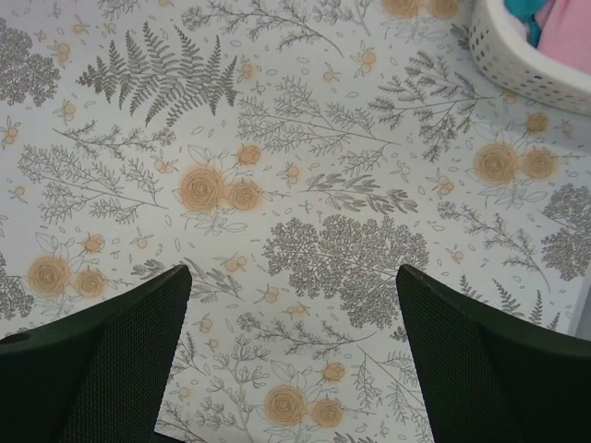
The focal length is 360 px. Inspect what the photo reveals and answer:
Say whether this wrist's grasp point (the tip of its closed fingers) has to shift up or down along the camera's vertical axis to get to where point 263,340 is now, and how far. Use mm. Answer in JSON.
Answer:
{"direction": "down", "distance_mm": 89}

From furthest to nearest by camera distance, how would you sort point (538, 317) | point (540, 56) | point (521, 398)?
point (538, 317) → point (540, 56) → point (521, 398)

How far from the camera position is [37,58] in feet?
1.15

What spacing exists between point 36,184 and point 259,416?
31.2 cm

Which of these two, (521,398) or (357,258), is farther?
(357,258)

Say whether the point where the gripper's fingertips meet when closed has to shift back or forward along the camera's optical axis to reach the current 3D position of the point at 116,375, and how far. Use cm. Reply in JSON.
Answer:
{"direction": "back", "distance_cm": 6.0}

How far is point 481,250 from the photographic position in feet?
1.11

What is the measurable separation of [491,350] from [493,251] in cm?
30.0

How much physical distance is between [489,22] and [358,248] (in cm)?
20.8

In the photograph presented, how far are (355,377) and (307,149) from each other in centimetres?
22.0

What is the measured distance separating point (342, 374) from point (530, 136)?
0.29 m

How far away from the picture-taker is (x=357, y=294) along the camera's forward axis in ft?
1.12

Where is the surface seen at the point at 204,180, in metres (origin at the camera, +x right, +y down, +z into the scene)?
(-0.087, -0.043, 0.346)

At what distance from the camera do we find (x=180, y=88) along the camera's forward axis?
348 mm

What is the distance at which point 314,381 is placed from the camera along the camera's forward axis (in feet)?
1.12

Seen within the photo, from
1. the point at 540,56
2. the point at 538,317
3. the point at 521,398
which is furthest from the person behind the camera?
the point at 538,317

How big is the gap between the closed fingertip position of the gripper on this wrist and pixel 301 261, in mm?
195

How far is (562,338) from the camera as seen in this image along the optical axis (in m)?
0.08

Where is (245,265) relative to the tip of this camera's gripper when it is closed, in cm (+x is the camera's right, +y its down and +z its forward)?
(-4.7, 1.9, 19.5)

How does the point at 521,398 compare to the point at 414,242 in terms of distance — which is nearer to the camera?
the point at 521,398

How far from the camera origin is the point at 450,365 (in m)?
0.10

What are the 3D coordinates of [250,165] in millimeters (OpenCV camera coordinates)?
(-43, -57, 346)

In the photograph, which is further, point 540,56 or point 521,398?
point 540,56

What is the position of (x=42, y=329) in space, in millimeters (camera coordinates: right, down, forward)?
(-59, 24, 83)

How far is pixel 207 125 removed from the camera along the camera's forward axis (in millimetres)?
347

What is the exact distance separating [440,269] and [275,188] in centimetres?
17.3

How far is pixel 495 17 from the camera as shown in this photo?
10.17 inches
